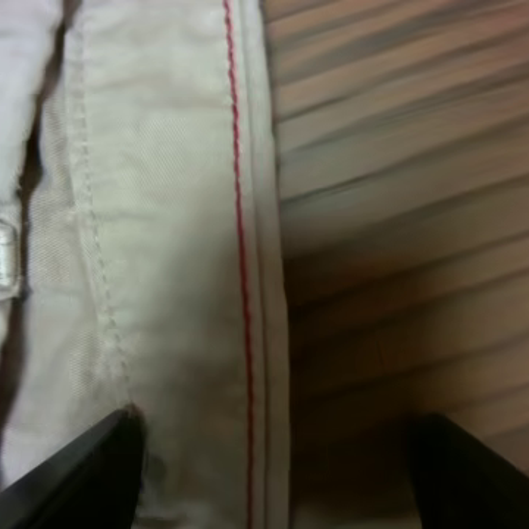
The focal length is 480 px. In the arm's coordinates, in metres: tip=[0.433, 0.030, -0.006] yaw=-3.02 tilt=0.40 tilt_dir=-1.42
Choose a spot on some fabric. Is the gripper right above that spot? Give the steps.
Fabric: pixel (135, 256)
Going straight down, the gripper lands at: (275, 437)
Error right in the image ≈ -0.028 m
Error up in the image ≈ 0.036 m
Image right, in the arm's axes = (cos(yaw), sin(yaw)) = (cos(-3.02), sin(-3.02)) = (-0.993, -0.121)
Image up, in the arm's axes = (-sin(yaw), cos(yaw)) = (0.121, -0.993)
Move = error right × image right + error up × image up = -0.028 × (-0.993, -0.121) + 0.036 × (0.121, -0.993) = (0.032, -0.032) m
Target = tip + move = (0.433, 0.030) + (0.032, -0.032) = (0.465, -0.002) m
Length of the move = √(0.032² + (-0.032)²) = 0.045 m
Lined up (within 0.02 m)? 0.045 ≥ 0.02, so no
